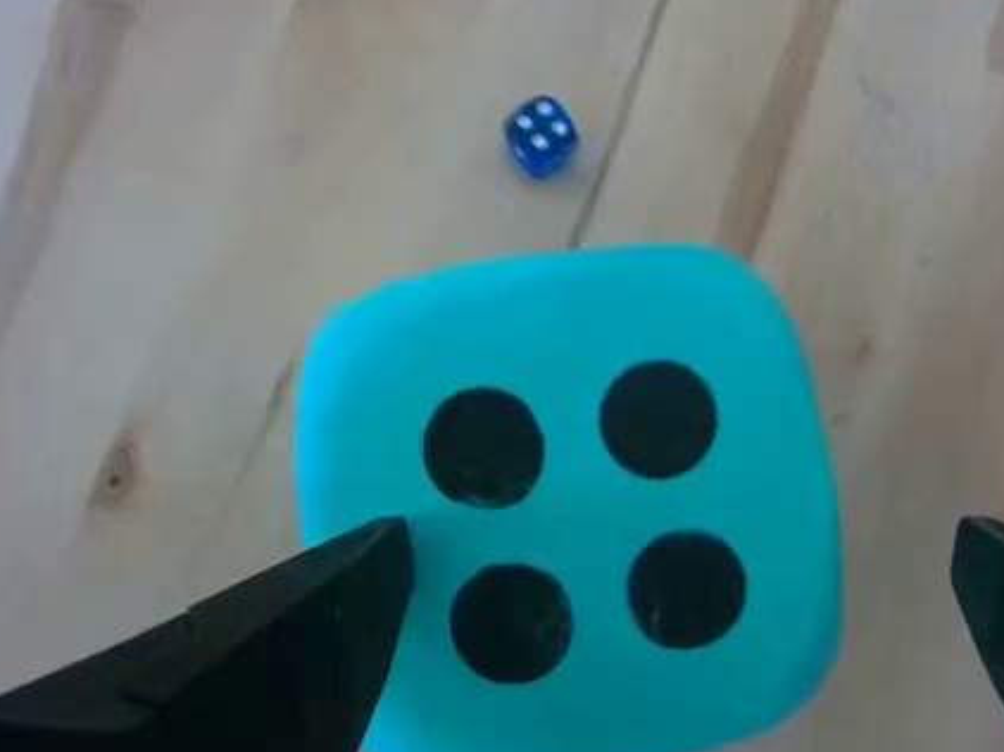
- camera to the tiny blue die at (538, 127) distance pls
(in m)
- The tiny blue die at (538, 127) sits about 0.18 meters away.
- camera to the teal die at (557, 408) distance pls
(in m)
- The teal die at (557, 408) sits about 0.12 meters away.
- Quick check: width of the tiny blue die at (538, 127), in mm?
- It measures about 16 millimeters.
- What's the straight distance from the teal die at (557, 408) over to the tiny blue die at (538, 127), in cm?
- roughly 9 centimeters
